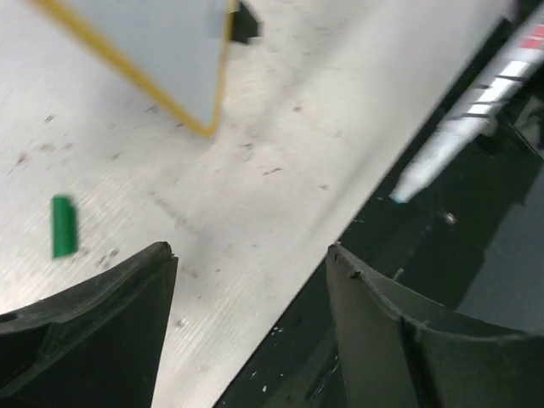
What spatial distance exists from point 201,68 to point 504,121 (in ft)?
1.020

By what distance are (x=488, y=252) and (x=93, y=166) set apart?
359mm

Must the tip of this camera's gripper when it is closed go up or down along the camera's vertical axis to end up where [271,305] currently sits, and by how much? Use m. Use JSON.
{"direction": "down", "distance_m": 0.061}

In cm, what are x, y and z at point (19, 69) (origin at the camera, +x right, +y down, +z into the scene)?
(-17.5, -9.3, 24.7)

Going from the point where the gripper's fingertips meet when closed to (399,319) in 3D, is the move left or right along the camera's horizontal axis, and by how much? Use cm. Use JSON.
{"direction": "right", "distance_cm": 3.6}

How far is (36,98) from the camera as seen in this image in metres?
0.249

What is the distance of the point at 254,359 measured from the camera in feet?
0.915

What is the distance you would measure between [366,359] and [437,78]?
1.137 ft

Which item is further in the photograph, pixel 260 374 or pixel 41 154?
pixel 260 374

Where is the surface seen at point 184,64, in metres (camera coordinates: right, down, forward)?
(-0.051, -0.082, 0.216)

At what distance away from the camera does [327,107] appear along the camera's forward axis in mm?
322

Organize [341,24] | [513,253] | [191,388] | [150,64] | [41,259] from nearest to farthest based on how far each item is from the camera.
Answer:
[150,64], [41,259], [191,388], [341,24], [513,253]

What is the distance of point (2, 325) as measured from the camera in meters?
0.062

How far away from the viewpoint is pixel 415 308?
82mm

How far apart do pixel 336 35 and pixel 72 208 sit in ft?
0.862

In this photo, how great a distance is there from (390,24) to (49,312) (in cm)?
37.5

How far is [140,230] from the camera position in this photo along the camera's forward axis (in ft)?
0.860

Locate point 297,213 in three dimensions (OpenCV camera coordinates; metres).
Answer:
(0.020, 0.008, 0.302)

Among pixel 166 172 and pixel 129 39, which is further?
pixel 166 172

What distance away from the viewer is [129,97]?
0.269m

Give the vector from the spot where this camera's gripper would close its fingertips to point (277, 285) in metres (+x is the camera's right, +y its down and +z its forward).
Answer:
(0.014, 0.045, 0.142)

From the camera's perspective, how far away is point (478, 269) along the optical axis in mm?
354

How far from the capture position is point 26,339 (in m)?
0.057

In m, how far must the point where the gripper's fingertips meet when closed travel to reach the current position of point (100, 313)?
0.073

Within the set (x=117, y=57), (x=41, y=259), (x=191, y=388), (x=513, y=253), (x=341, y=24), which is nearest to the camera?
(x=117, y=57)

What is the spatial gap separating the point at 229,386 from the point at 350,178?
194 millimetres

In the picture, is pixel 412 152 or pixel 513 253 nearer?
pixel 412 152
